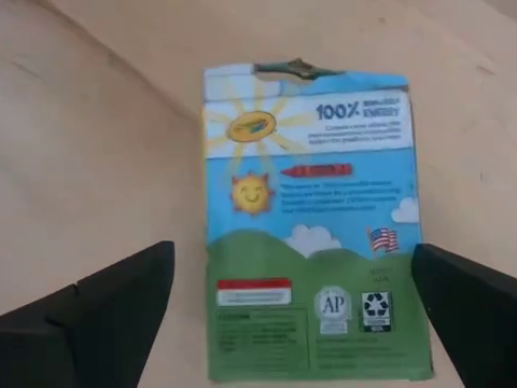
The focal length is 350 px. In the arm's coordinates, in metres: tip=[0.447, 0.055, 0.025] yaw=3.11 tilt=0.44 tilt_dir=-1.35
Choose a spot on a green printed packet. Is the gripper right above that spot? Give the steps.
Green printed packet: pixel (317, 317)
Going straight down, the gripper lands at: (301, 254)
Offset right in the image ≈ 0.005 m
Offset up in the image ≈ -0.020 m
Image right, in the arm's axes = (cos(yaw), sin(yaw)) = (cos(3.11), sin(3.11)) = (-1.000, 0.032)
Image up, in the arm's axes = (-sin(yaw), cos(yaw)) = (-0.032, -1.000)
Move = offset right × image right + offset up × image up = 0.005 × (-1.000, 0.032) + (-0.020) × (-0.032, -1.000) = (-0.004, 0.020) m
Target = tip + move = (0.447, 0.055) + (-0.004, 0.020) = (0.443, 0.075) m
Distance to move = √((-0.004)² + 0.020²) = 0.02040 m
Lined up (within 0.02 m)? 0.02040 ≥ 0.02, so no
